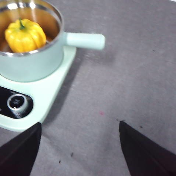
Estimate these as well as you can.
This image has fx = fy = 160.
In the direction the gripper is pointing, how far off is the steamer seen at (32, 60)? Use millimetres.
182

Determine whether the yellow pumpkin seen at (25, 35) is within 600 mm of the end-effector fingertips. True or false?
True.

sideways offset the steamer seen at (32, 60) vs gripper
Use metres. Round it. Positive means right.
-0.08

